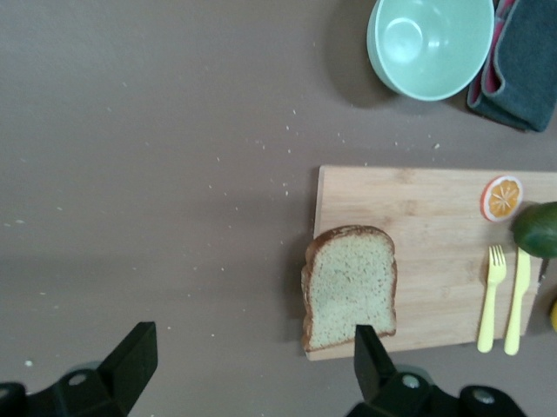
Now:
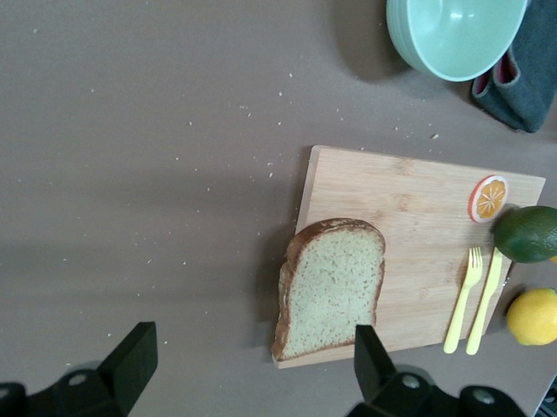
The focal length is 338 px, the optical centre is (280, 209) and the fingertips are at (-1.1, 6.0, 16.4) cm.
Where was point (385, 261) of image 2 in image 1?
[396, 261]
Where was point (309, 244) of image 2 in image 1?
[322, 248]
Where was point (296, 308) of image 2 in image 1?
[317, 304]
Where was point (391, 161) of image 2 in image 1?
[392, 172]
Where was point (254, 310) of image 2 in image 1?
[284, 308]
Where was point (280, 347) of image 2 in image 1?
[307, 339]
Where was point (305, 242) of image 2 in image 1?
[318, 247]
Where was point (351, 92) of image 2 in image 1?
[349, 118]
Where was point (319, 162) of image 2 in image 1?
[325, 179]
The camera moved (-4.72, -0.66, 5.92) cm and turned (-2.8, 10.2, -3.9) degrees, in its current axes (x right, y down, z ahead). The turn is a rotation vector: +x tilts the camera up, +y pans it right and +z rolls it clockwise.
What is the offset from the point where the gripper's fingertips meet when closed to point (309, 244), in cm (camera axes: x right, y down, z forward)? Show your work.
Match in image 1: (322, 248)
Lens distortion: small
Corrected for the turn = (322, 248) rotated by (2.8, -10.2, 3.9) degrees = (259, 232)
Shift in x = 259 − 309 = -50 px
Pixels from centre = 259 − 280 = -21 px
Depth = (focal length × move right − pixels from centre × move ahead) / shift = (338 × (-4.72) − (-21) × 5.92) / (-50) = (-1595.36 − (-124.32)) / (-50) = -1471.04 / (-50) = 29.4 cm
Right of the camera = (x − centre x) × depth / focal length = (309 − 280) × 29.4 / 338 = 2.5 cm
Down from the camera = (y − centre y) × depth / focal length = (244 − 209) × 29.4 / 338 = 3.0 cm
From the fingertips = (right, down, depth) − fingertips = (2.5, 3.0, 29.4) − (-1.1, 6.0, 16.4) = (3.6, -3.0, 13.0) cm
Would the fingertips close on that exact spot? no
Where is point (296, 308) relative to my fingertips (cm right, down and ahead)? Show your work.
Match in image 1: (317, 304)
Lens distortion: small
Corrected for the turn = (317, 304) rotated by (2.8, -10.2, 3.9) degrees = (251, 286)
Shift in x = 251 − 296 = -45 px
Pixels from centre = 251 − 280 = -29 px
Depth = (focal length × move right − pixels from centre × move ahead) / shift = (338 × (-4.72) − (-29) × 5.92) / (-45) = (-1595.36 − (-171.68)) / (-45) = -1423.68 / (-45) = 31.6 cm
Right of the camera = (x − centre x) × depth / focal length = (296 − 280) × 31.6 / 338 = 1.5 cm
Down from the camera = (y − centre y) × depth / focal length = (308 − 209) × 31.6 / 338 = 9.3 cm
From the fingertips = (right, down, depth) − fingertips = (1.5, 9.3, 31.6) − (-1.1, 6.0, 16.4) = (2.6, 3.3, 15.2) cm
Would the fingertips close on that exact spot? no
